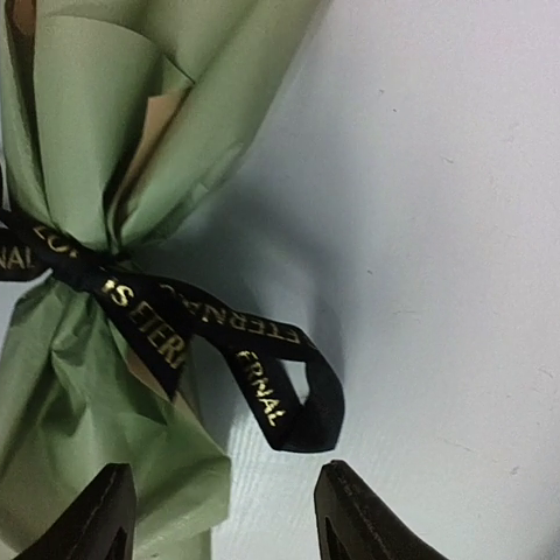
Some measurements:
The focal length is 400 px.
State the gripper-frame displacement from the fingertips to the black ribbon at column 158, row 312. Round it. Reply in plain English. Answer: 0.03 meters left, 0.01 meters up and 0.07 meters forward, relative to the hand.
